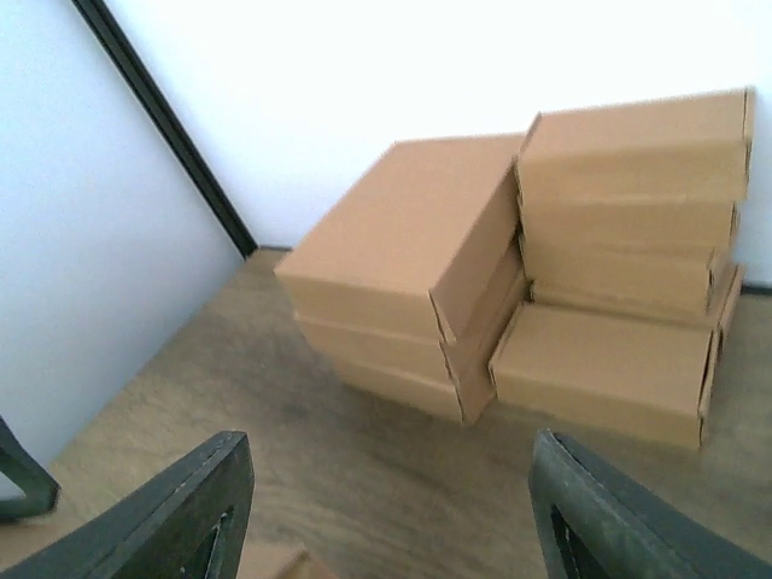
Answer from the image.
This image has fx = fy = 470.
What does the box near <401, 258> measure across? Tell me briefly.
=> About 199 mm across.
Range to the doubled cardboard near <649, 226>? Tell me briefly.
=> Roughly 421 mm from the viewpoint.
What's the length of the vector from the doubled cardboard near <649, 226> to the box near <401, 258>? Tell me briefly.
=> Somewhere around 226 mm.
